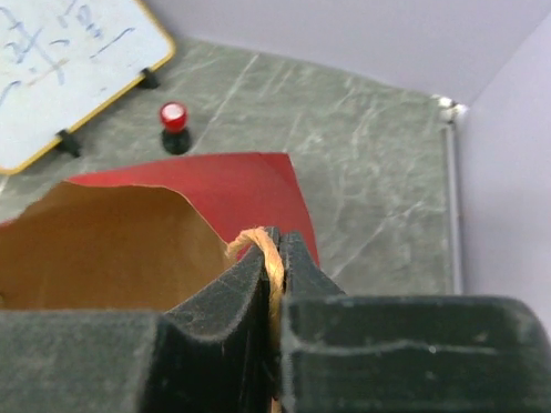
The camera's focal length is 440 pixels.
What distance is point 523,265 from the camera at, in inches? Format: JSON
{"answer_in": 20.6}

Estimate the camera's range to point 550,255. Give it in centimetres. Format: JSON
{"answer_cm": 48.0}

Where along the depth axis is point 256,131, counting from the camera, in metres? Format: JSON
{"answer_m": 0.653}

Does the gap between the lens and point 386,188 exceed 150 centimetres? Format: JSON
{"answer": false}

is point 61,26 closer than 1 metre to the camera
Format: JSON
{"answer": true}

